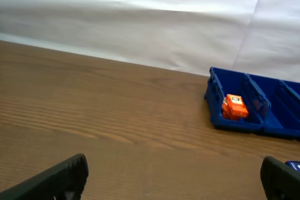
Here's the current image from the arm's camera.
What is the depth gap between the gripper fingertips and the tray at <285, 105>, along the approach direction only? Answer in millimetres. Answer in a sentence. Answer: To be level with the tray at <285, 105>, the gripper must still advance 335 mm.
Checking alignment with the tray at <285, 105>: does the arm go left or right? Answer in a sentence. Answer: For alignment with the tray at <285, 105>, the direction of travel is right.
